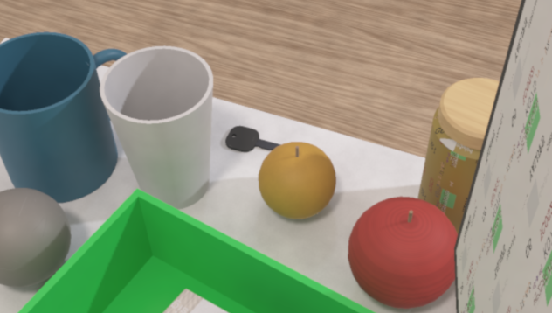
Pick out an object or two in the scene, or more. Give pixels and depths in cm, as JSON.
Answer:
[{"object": "mug", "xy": [58, 134], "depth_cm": 56.9}, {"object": "ball", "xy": [18, 237], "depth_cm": 52.3}, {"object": "cup", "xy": [169, 142], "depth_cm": 54.5}, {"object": "key", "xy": [247, 140], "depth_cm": 66.2}]

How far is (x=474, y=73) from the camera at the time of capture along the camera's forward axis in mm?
1728

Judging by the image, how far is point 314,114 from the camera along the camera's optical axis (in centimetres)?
164.9

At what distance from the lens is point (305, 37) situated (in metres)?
1.822

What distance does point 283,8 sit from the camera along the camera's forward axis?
189.7cm

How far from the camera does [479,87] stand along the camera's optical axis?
532mm

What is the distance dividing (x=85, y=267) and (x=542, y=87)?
0.334 metres

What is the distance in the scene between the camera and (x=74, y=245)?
0.596m

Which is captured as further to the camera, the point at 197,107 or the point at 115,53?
the point at 115,53

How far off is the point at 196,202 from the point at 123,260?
9.4 centimetres

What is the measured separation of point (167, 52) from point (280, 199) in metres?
0.140

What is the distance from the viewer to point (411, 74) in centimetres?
172.8

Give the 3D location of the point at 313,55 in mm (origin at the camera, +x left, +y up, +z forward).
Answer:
(-88, 234, 1777)

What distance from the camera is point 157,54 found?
1.904 feet

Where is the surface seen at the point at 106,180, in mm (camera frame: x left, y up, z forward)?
(141, -20, 638)

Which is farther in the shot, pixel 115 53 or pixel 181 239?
pixel 115 53

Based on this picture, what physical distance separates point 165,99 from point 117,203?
0.094 metres
